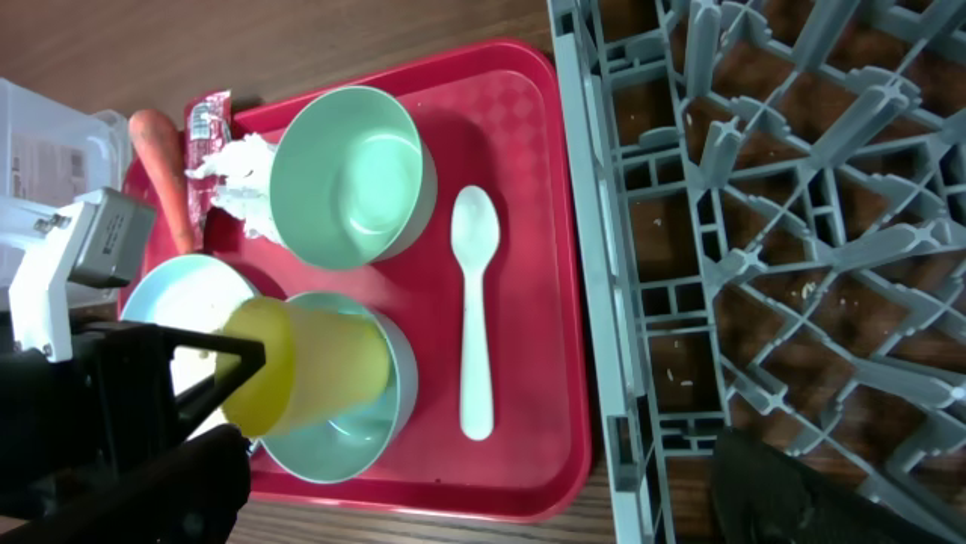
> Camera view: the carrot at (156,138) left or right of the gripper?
Left.
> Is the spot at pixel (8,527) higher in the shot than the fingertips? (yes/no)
No.
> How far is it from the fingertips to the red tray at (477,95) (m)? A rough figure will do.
0.29m.
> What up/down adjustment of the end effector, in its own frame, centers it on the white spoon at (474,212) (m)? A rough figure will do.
0.03m down.
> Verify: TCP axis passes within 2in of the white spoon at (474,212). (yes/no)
Yes.
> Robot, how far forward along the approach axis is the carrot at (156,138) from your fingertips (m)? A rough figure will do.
0.33m.
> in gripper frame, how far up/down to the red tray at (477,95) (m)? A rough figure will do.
0.04m up.
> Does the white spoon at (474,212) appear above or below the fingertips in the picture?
Above.
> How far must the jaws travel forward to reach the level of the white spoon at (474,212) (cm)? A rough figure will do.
23cm.
